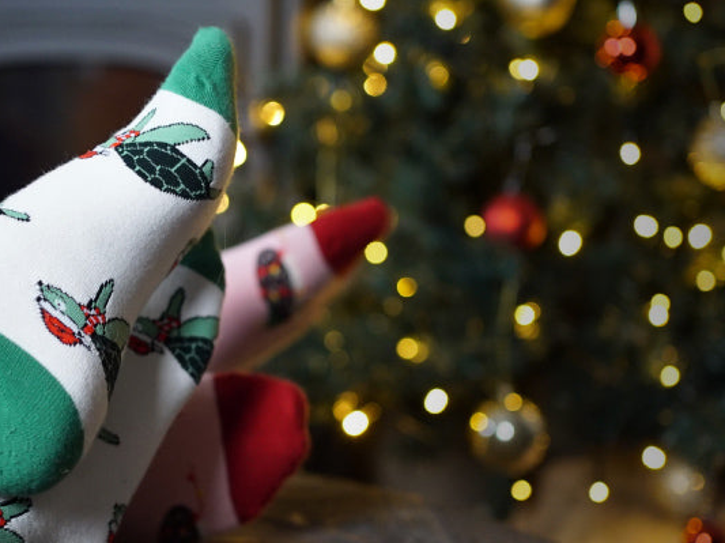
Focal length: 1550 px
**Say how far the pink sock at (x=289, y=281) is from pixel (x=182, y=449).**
Around 14.9 centimetres.

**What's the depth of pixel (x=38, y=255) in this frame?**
It's about 70.8 centimetres away.

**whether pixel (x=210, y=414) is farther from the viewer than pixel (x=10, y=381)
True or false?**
true

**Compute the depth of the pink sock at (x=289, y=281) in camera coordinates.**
Looks like 91.9 centimetres.

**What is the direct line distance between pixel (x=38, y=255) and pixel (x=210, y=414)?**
Approximately 16.3 centimetres.

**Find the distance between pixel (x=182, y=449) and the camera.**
81.2 centimetres or so.

